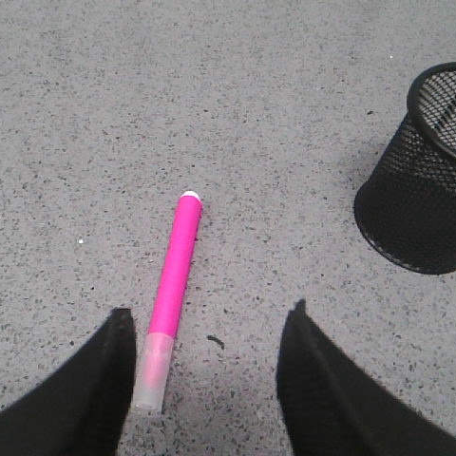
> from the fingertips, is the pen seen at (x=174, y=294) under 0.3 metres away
Yes
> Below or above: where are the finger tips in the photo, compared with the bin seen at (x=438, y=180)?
Below
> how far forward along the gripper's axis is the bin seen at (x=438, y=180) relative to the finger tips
Approximately 13.4 centimetres
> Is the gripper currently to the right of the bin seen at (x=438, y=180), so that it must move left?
No
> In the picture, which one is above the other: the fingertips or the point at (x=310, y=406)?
The fingertips
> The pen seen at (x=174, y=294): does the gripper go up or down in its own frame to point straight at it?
Down
